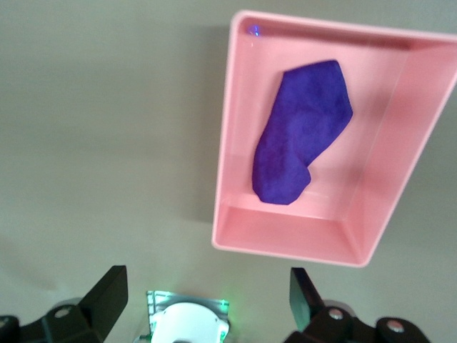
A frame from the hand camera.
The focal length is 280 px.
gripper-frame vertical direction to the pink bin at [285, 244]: Down
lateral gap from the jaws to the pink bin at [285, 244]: Right: 0.103 m
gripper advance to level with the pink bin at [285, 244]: 0.271 m
